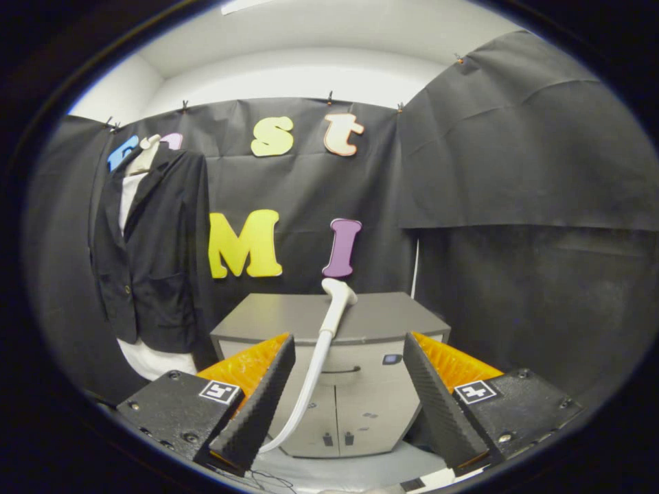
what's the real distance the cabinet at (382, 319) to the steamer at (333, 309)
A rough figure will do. 12 cm
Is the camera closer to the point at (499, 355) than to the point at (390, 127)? yes
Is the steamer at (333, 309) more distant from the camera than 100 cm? no
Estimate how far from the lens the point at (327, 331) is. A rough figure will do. 40 cm
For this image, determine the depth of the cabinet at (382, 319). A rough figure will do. 48 cm
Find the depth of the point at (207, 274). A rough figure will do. 51 cm
